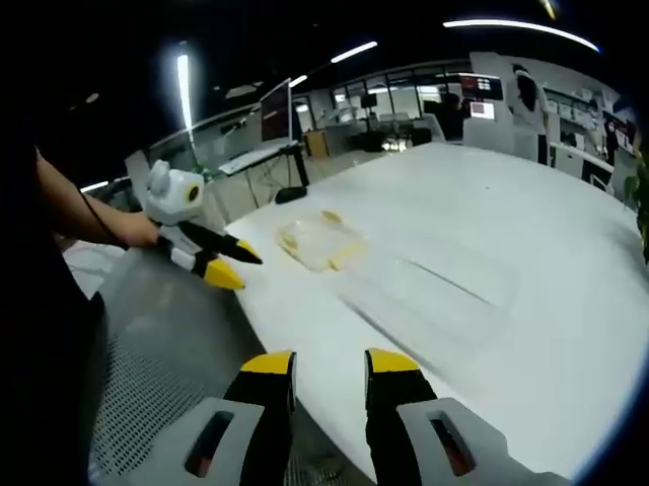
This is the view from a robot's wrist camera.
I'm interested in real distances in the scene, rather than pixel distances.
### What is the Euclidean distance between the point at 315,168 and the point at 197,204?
I get 417.4 cm.

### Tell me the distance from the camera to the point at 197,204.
Roughly 25.4 cm from the viewpoint.

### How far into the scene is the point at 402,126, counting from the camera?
I'd estimate 414.6 cm.

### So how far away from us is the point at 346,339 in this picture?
Its depth is about 21.4 cm.

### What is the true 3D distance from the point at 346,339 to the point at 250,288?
Roughly 17.9 cm in a straight line.

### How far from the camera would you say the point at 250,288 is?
31.9 cm, roughly.

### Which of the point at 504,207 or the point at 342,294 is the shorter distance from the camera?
The closer one is the point at 342,294.

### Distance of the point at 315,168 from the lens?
412.0 cm, roughly.

